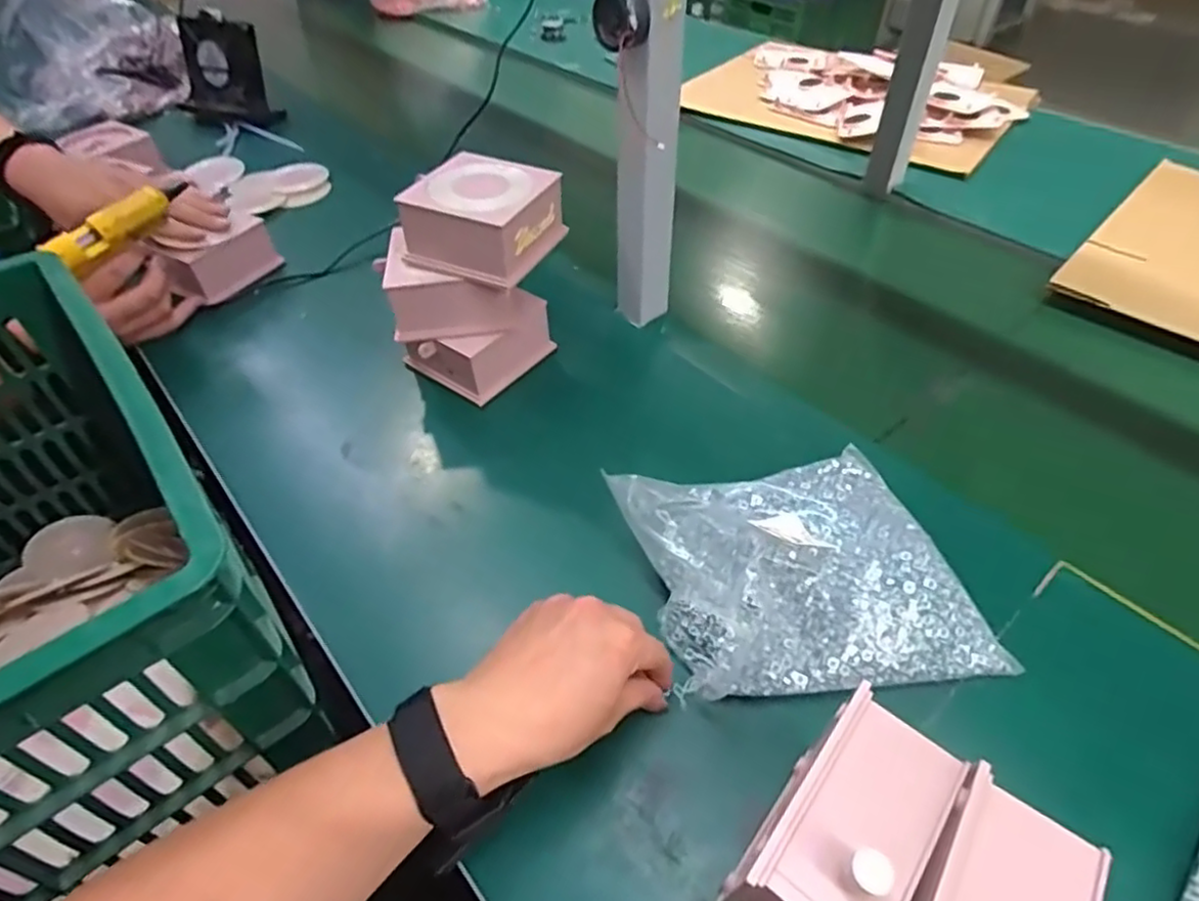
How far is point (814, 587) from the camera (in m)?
0.43
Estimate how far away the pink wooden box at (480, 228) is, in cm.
57.7
